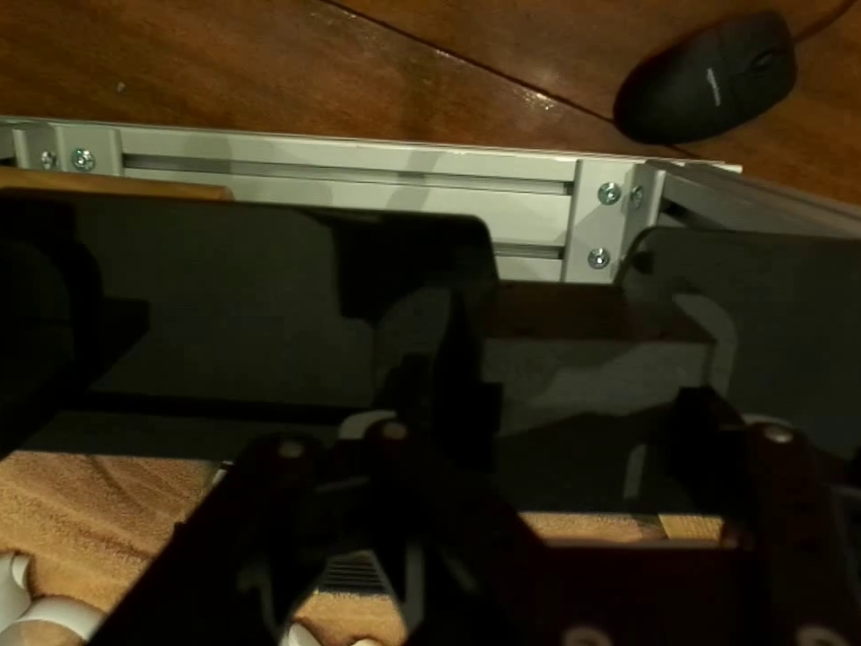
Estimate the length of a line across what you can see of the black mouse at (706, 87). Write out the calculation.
Real size ≈ 6.0 cm
Endpoints: (685, 40), (727, 130)
Size in the image = √((727 - 685)² + (130 - 40)²) = 99 px
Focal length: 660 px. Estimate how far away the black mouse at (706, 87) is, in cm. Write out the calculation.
Distance = focal length · real size / size in the image = 660 · 6.0 / 99 = 40.0 cm
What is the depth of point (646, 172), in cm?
38.0
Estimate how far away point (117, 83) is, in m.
0.418
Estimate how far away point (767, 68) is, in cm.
39.3
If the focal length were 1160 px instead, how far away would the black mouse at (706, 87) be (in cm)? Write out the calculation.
Distance = focal length · real size / size in the image = 1160 · 6.0 / 99 = 70.3 cm
